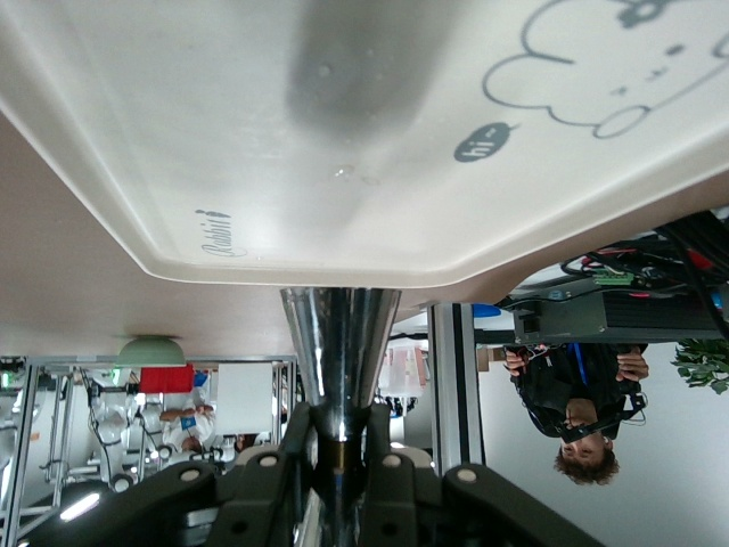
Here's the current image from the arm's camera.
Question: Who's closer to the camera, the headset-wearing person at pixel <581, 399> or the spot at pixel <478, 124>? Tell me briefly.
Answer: The spot at pixel <478, 124>, I think.

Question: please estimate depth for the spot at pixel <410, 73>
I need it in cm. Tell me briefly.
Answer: Around 12.0 centimeters.

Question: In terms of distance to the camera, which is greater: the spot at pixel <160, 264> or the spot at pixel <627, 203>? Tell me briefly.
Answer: Farther: the spot at pixel <160, 264>

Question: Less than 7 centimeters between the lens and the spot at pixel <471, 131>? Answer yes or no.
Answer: no

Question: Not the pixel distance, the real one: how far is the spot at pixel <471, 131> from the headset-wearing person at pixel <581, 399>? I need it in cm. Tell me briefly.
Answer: 181.7 centimeters

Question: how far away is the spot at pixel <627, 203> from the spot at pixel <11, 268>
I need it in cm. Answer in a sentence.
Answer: I get 39.3 centimeters.

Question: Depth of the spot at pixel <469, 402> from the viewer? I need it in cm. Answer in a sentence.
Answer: It's about 46.2 centimeters away.

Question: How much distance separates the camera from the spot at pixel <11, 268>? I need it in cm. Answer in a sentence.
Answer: I'd estimate 31.8 centimeters.

